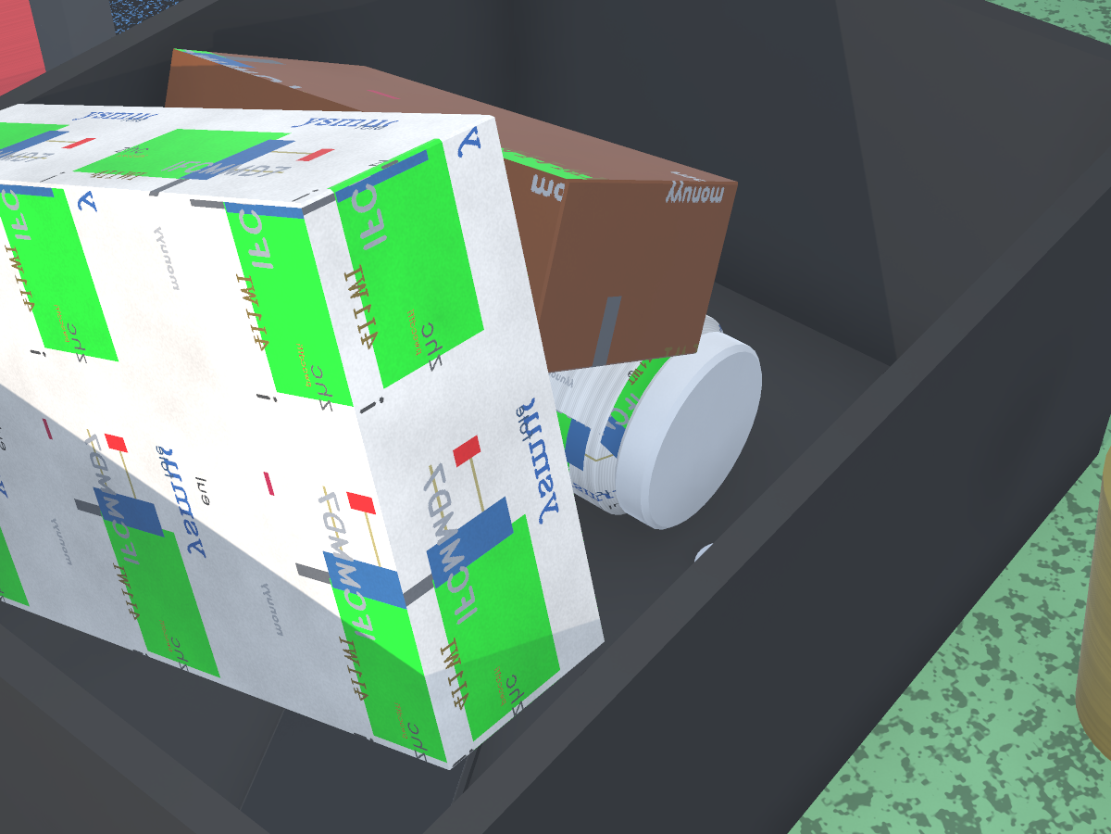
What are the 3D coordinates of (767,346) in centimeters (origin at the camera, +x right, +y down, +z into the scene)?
(8.9, -3.0, 70.9)

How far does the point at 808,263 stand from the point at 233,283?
355 mm

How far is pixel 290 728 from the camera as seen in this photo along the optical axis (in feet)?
1.825

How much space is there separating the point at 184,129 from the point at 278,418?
99mm

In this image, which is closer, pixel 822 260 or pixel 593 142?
pixel 593 142

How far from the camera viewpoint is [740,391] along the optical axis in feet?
2.014

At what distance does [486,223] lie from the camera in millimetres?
407

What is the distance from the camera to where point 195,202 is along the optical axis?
1.273 ft

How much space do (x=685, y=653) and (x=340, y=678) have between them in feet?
0.324

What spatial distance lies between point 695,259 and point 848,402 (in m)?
0.167

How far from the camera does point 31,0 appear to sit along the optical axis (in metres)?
2.183

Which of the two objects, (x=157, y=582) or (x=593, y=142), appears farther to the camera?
(x=593, y=142)

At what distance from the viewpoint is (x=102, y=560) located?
0.498 meters

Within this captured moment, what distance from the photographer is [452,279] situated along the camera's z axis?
40.1 centimetres

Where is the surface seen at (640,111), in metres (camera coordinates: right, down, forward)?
(0.036, -0.129, 0.712)

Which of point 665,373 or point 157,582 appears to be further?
point 665,373

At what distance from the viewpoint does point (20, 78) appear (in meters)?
2.062

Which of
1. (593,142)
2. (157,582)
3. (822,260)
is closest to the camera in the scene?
(157,582)

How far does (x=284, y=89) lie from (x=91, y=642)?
20.7 cm

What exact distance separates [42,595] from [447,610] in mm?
182

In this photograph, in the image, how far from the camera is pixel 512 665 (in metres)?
0.436

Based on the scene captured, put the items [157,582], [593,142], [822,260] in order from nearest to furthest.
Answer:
[157,582] < [593,142] < [822,260]

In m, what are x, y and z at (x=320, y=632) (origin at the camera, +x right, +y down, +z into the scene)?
(-0.060, 0.055, 0.435)
